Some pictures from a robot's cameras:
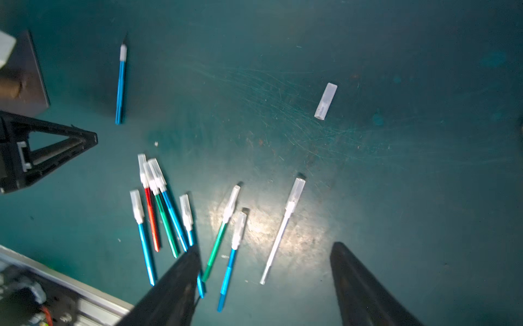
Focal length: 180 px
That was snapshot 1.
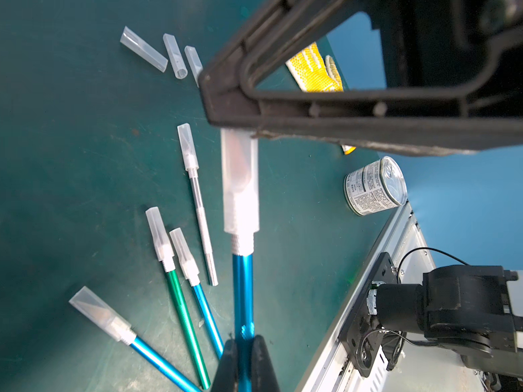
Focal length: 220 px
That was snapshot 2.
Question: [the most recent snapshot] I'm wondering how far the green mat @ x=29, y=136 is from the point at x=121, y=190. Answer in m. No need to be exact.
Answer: The point at x=121, y=190 and the green mat @ x=29, y=136 are 0.06 m apart.

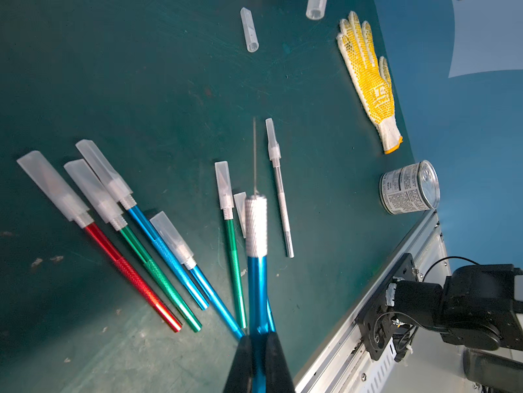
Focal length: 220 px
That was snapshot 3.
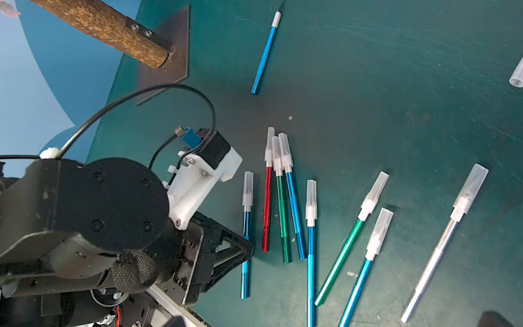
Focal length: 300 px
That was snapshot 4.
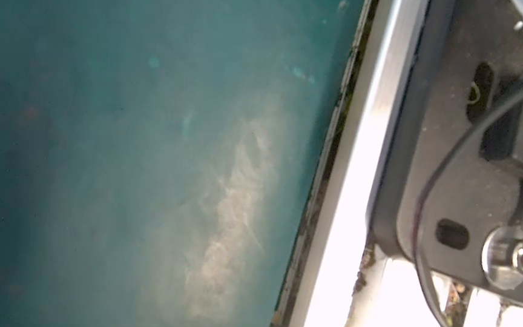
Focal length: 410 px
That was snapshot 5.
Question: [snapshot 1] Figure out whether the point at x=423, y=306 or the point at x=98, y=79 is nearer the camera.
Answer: Of the point at x=98, y=79 and the point at x=423, y=306, the one in front from the camera's view is the point at x=423, y=306.

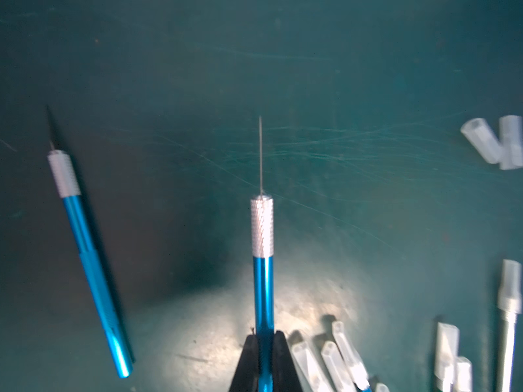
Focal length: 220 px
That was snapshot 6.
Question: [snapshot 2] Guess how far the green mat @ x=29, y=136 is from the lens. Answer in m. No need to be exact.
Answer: Relative to the camera, the green mat @ x=29, y=136 sits at a depth of 0.13 m.

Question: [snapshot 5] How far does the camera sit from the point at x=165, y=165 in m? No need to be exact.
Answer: The depth of the point at x=165, y=165 is 0.09 m.

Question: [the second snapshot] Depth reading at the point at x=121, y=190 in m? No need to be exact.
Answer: The estimated depth of the point at x=121, y=190 from the camera is 0.16 m.

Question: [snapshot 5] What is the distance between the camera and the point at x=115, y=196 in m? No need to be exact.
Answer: Looking through the camera, the point at x=115, y=196 is about 0.09 m away.

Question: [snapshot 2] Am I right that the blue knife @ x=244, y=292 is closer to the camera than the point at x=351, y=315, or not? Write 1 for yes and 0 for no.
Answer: 1

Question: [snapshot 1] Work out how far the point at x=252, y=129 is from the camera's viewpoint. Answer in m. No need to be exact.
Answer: The estimated depth of the point at x=252, y=129 from the camera is 0.25 m.

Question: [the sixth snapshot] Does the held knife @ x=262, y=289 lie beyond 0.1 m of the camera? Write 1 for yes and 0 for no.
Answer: 0

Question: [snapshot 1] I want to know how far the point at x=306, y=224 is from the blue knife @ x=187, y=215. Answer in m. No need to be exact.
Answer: The distance from the point at x=306, y=224 to the blue knife @ x=187, y=215 is 0.17 m.

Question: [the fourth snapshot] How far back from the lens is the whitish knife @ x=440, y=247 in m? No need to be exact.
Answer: The camera sees the whitish knife @ x=440, y=247 at a depth of 0.24 m.

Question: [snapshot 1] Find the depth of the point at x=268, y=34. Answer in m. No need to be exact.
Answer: From where the picture was taken, the point at x=268, y=34 is about 0.24 m away.

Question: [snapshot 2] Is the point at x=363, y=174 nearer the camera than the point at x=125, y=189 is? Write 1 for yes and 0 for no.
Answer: 0

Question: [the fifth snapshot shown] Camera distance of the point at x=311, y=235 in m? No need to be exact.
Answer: The point at x=311, y=235 has a depth from the camera of 0.10 m.

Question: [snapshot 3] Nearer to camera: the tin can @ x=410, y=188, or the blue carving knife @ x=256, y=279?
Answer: Of the tin can @ x=410, y=188 and the blue carving knife @ x=256, y=279, the one in front from the camera's view is the blue carving knife.

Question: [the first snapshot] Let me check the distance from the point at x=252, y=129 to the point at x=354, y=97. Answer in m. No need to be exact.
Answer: Measured in 3D, the distance from the point at x=252, y=129 to the point at x=354, y=97 is 0.13 m.

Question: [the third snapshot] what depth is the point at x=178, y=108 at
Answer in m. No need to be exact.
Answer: Looking through the camera, the point at x=178, y=108 is about 0.19 m away.

